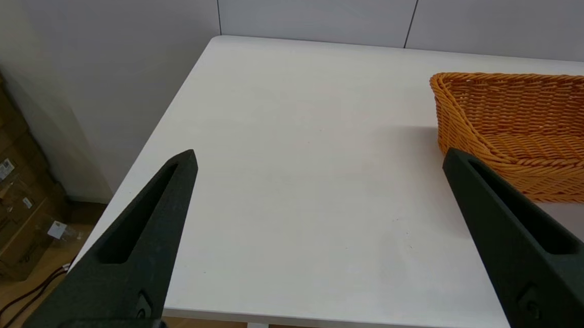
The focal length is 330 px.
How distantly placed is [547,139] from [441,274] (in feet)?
1.002

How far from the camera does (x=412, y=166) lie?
1.394 ft

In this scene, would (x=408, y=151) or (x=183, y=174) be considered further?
(x=408, y=151)

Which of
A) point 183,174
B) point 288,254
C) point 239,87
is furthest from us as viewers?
point 239,87

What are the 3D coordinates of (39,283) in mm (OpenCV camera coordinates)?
(-781, 371, 1022)

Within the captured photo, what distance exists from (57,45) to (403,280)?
0.862m

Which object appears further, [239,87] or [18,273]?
[18,273]

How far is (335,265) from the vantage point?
0.313 m

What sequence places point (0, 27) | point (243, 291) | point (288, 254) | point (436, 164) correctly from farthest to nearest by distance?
point (0, 27), point (436, 164), point (288, 254), point (243, 291)

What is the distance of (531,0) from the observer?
62.7 centimetres

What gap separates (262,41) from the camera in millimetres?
699

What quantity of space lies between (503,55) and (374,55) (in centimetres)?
29.1

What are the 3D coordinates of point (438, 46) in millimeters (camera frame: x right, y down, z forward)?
(314, -253, 699)

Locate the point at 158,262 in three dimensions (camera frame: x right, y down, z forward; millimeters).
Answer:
(-34, 25, 83)

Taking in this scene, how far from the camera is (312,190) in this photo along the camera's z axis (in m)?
0.385

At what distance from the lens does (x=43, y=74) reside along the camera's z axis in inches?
32.19

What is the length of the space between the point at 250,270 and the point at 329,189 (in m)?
0.136

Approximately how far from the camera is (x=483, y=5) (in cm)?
63.8

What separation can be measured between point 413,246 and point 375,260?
0.151ft

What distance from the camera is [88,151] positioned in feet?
3.250

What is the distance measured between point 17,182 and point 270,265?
999 millimetres

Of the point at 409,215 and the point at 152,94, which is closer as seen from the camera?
the point at 409,215

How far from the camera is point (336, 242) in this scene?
1.090 feet
